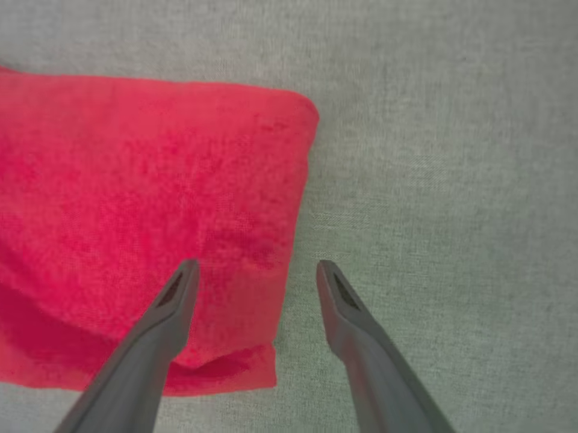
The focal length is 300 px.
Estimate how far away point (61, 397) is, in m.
0.172
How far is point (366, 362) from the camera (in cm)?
6.8
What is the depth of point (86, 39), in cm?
16.5
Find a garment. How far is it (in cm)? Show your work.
Position in the image: (59, 182)
Edge pixels: (61, 387), (96, 77)
Span in the image = √((96 − 61)² + (387 − 77)²) = 312 px
True span ≈ 14.7 cm
Distance = focal length × true span / span in the image = 300 × 14.7 / 312 = 14.1 cm
